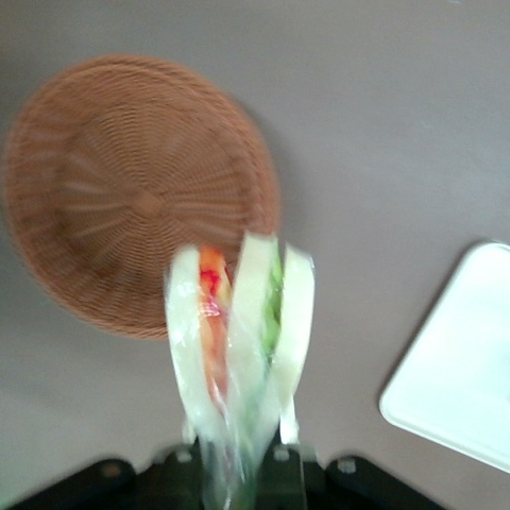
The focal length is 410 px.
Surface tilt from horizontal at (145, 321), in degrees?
56°
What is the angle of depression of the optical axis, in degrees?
73°
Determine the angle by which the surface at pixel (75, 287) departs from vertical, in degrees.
35°
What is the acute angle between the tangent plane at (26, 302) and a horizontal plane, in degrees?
0°
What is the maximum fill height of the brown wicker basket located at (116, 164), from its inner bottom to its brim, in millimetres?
46 mm
